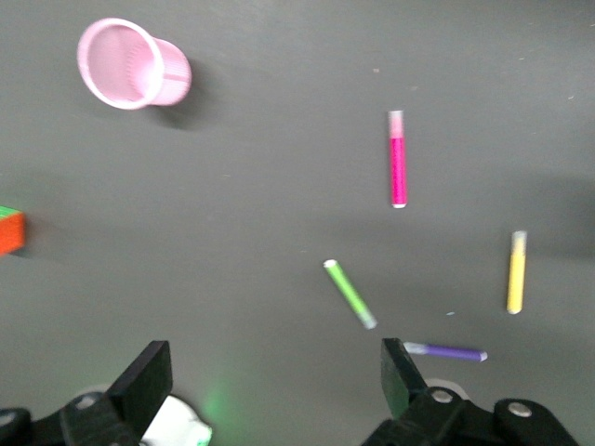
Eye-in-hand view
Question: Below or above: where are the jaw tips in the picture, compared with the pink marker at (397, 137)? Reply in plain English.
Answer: In the picture, the jaw tips are below the pink marker at (397, 137).

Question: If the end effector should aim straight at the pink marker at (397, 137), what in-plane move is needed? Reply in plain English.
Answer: In its own frame, the gripper should go toward the pink marker at (397, 137) by 14.0 cm right and 15.4 cm up.

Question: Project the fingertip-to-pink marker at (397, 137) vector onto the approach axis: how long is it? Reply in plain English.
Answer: In the gripper's forward direction, the gap from the tips to the pink marker at (397, 137) measures 33.3 cm.

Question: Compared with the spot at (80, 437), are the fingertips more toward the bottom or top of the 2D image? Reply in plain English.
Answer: The fingertips are closer to the top edge than the spot at (80, 437).

